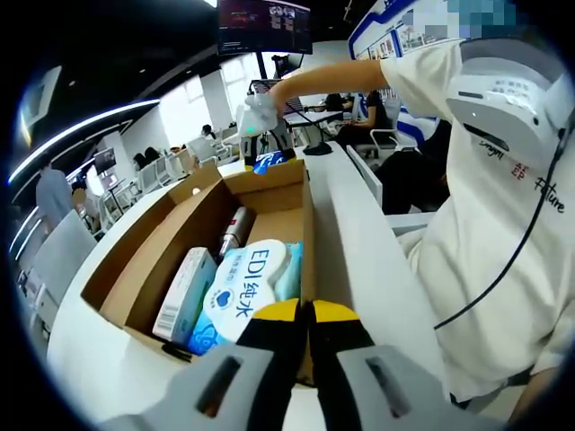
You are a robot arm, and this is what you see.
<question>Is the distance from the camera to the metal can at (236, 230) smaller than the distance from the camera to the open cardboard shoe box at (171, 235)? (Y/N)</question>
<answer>N.</answer>
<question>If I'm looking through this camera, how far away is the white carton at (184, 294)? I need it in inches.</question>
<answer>5.7</answer>
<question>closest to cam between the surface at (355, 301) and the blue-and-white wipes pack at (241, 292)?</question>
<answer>blue-and-white wipes pack at (241, 292)</answer>
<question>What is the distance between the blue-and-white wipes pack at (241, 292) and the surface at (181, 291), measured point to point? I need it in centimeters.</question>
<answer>6.9</answer>
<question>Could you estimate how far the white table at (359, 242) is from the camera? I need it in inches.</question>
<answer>10.1</answer>
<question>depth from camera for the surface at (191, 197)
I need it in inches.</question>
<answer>12.8</answer>
